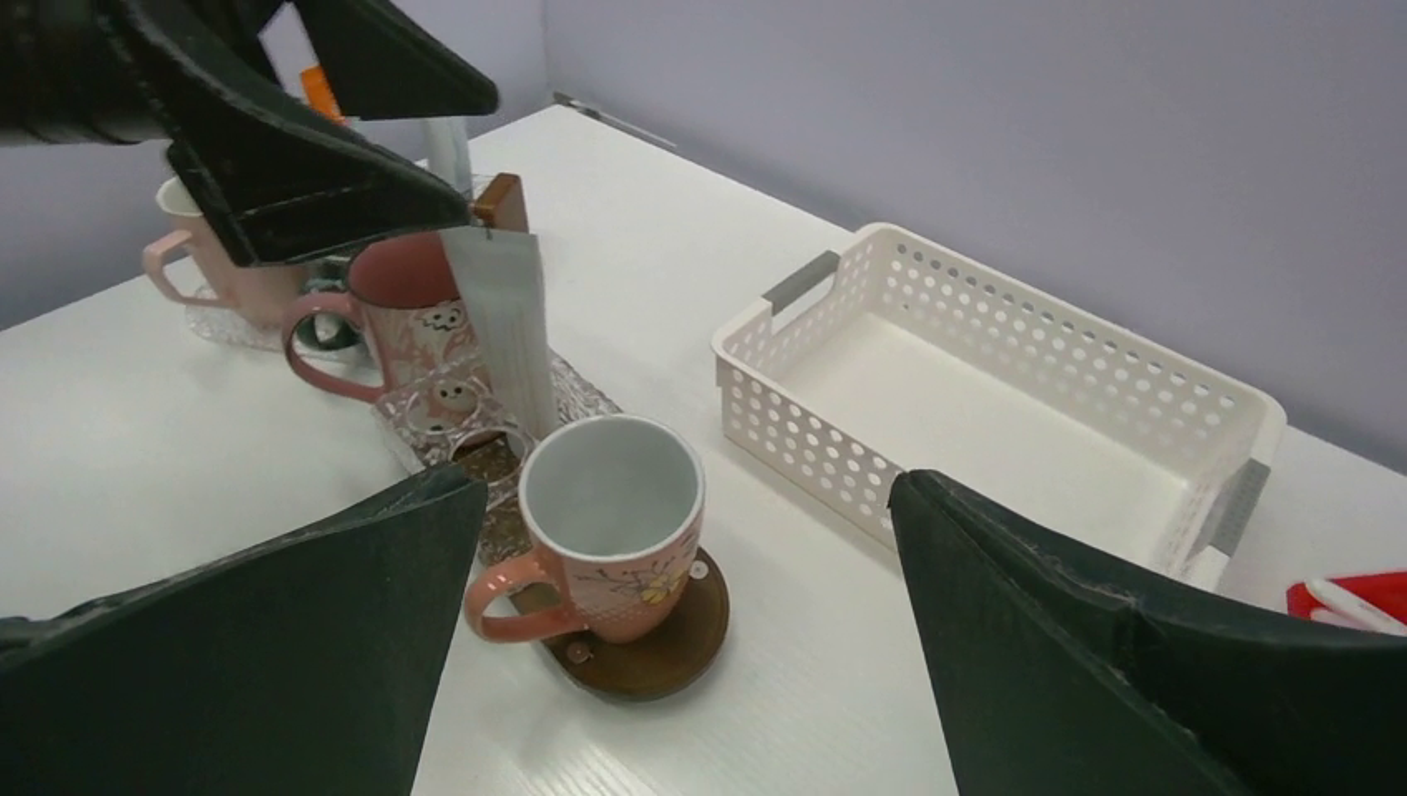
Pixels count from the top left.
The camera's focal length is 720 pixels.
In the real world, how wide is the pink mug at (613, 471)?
about 3.2 in
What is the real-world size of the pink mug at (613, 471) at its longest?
about 4.5 in
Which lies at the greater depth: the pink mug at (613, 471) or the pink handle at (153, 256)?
the pink handle
